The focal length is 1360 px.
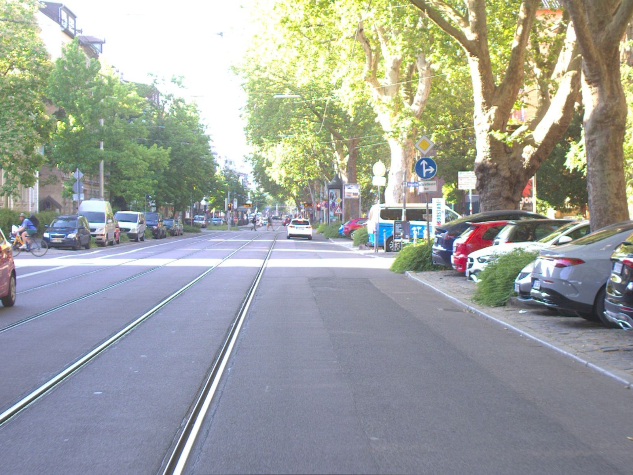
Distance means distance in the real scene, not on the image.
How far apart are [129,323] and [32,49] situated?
52545 millimetres

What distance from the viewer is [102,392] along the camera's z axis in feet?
38.4

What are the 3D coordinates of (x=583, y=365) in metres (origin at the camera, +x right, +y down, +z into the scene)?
(2.95, 1.41, 15.03)

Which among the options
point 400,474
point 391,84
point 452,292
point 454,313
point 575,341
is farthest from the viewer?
point 391,84

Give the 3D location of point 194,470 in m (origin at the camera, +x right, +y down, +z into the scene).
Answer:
(-0.73, 1.39, 8.11)

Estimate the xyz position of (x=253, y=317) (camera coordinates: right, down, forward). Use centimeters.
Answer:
(-97, 122, 2088)

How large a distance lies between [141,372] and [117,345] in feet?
9.05

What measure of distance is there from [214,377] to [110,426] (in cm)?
314

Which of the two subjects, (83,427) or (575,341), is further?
(575,341)

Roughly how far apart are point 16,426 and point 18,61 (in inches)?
2543

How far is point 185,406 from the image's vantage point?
1095cm

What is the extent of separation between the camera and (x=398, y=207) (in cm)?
5742

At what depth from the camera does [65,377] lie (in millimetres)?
13000

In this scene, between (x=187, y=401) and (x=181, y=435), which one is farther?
(x=187, y=401)

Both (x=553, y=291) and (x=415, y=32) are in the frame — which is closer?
(x=553, y=291)

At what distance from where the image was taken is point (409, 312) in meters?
22.5

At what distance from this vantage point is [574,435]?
392 inches

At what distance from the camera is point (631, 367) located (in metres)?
14.2

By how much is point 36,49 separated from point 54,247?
2092cm

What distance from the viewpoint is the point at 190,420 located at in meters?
10.2

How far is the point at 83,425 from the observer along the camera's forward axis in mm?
10100

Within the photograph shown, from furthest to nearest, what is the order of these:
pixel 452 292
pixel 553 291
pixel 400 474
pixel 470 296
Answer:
pixel 452 292, pixel 470 296, pixel 553 291, pixel 400 474

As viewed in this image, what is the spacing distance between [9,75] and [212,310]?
5177cm
